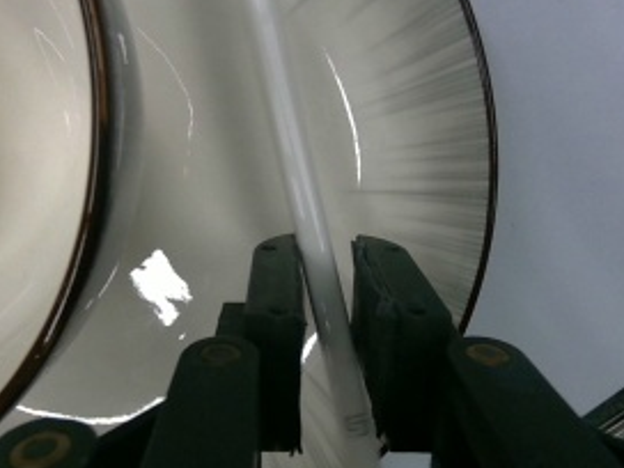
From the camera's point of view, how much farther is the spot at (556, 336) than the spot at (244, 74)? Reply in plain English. The range offset of the spot at (556, 336) beyond the spot at (244, 74) is 0.9 inches.
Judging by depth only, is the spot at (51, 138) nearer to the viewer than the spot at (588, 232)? yes
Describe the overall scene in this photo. A dark two-fingered gripper reaches in from the bottom of the view, with a long, thin white rod between its fingers. Behind it are glossy off-white dishes with dark brown rims, one of them patterned with fine grey streaks near its edge. A plain, pale bluish-grey surface shows on the right.
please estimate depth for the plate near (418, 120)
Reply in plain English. Looking through the camera, the plate near (418, 120) is about 4.6 inches away.
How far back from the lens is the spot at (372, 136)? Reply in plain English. The distance from the camera to the spot at (372, 136) is 4.7 inches.
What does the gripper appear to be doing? Picking up or placing a thin white rod
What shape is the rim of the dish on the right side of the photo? The rim is curved, like part of a circle.
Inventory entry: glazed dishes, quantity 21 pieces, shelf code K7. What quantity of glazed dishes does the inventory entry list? 21 pieces
